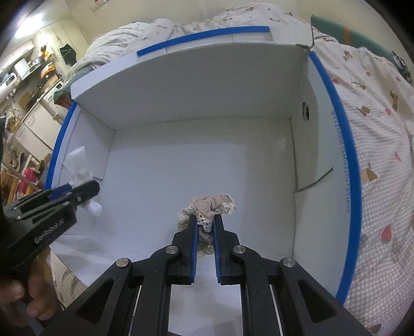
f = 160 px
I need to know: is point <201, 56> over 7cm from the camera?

Yes

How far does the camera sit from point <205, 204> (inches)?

4.7

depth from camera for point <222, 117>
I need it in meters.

0.223

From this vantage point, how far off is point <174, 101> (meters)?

0.196

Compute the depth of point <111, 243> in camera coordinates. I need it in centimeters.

21.1

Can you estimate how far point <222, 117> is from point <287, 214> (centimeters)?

16.1

